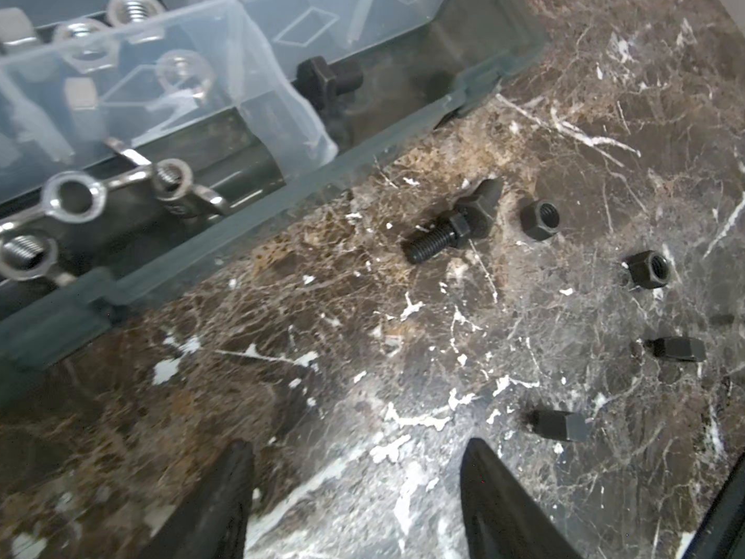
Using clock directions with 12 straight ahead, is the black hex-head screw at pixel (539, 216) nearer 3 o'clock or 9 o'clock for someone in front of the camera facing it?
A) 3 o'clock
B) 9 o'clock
B
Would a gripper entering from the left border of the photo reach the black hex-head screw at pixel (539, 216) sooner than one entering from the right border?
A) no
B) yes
A
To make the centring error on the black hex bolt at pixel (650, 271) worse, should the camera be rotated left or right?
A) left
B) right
A
